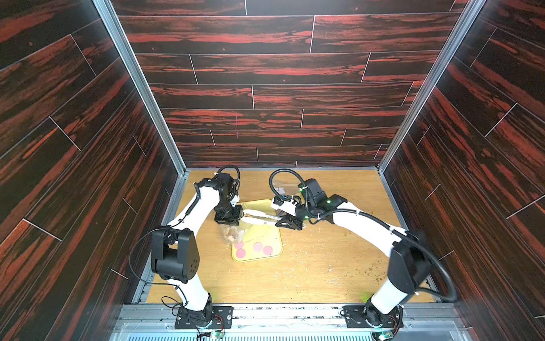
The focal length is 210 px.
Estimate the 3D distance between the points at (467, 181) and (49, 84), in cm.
126.2
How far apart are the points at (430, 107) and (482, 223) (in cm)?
50.1
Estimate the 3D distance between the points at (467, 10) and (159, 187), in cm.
136.3
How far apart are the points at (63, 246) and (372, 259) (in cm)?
105.1
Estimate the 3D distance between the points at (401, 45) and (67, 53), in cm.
105.6
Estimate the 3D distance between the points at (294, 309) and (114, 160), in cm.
84.7
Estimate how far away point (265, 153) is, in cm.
115.3
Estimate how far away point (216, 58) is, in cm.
78.1
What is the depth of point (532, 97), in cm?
52.8
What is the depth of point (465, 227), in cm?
71.4
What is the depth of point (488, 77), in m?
0.637
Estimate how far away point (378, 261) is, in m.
0.883
